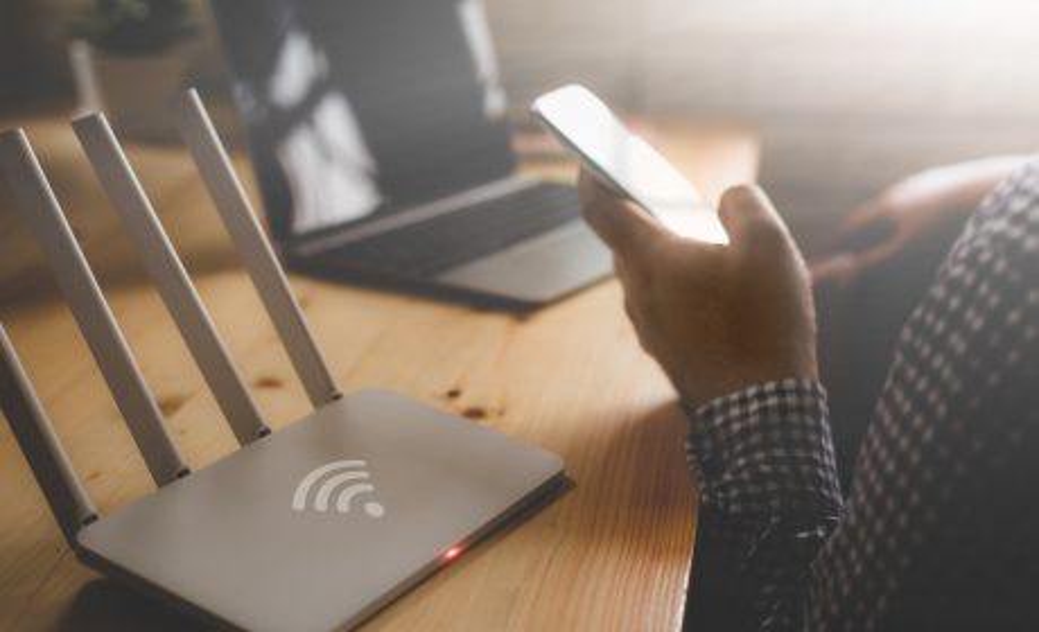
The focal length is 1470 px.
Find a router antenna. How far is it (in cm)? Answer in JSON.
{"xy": [170, 276], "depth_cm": 70.6}
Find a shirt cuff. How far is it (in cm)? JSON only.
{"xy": [766, 450], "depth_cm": 70.5}
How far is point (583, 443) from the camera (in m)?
0.743
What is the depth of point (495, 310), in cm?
90.0
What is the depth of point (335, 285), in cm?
95.4
